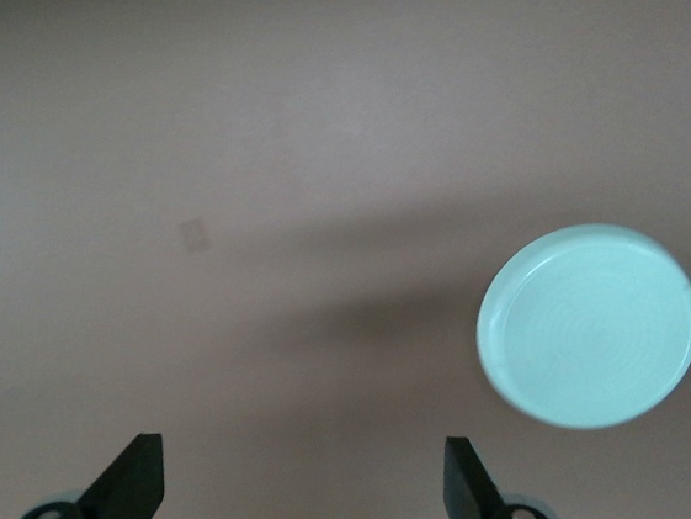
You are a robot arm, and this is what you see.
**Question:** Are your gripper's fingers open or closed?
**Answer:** They are open, with a wide gap between them.

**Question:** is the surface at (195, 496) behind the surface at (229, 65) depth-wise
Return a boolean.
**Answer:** true

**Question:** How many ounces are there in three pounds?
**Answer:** There are 48 ounces in three pounds.

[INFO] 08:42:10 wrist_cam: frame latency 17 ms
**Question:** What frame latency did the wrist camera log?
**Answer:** 17 ms

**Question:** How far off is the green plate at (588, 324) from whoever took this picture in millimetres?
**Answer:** 420mm

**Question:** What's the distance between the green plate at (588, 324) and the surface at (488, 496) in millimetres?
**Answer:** 352mm

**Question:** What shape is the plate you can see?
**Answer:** Round

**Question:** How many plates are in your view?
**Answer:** One

